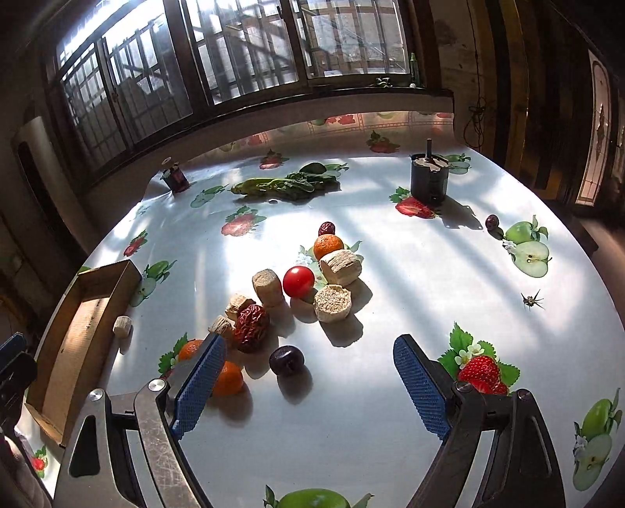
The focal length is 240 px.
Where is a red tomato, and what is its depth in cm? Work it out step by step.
Pixel: (298, 281)
Opposite edges: (296, 298), (300, 265)
Size in pixels = √((300 − 296)² + (298 − 265)²) = 33 px
Actual size ≈ 3.2 cm
Distance = focal length × actual size ÷ size in pixels = 240 × 3.2 ÷ 33 = 23.3 cm
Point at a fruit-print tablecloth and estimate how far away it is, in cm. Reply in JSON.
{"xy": [410, 273], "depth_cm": 23.1}
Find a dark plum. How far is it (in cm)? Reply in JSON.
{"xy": [286, 360], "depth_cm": 17.2}
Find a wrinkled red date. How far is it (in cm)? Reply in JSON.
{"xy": [250, 322], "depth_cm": 19.8}
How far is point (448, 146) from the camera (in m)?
0.443
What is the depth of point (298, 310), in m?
0.228
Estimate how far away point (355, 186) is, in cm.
37.9
